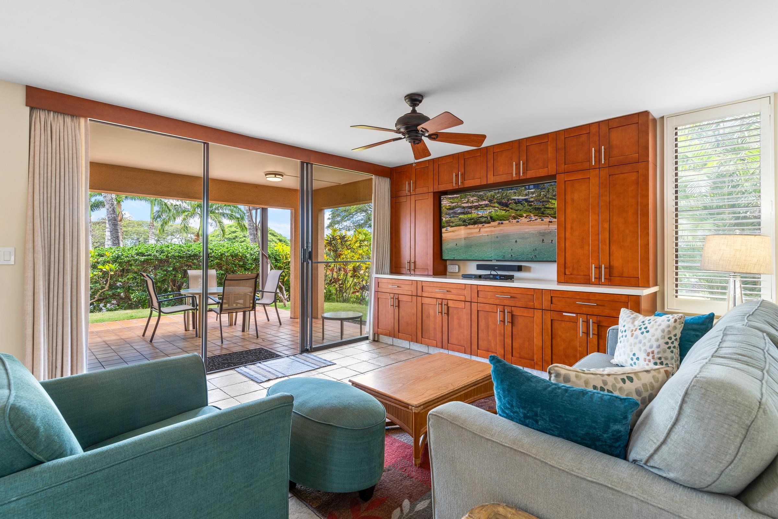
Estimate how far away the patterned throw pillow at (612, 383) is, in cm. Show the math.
Opposite edges: (547, 373), (671, 374)
True span ≈ 39.3 cm
Span in pixels = √((671 − 547)² + (374 − 373)²) = 124 px
Focal length ≈ 380 px
Distance from the camera = focal length × true span / span in pixels = 380 × 39.3 / 124 = 120.4 cm
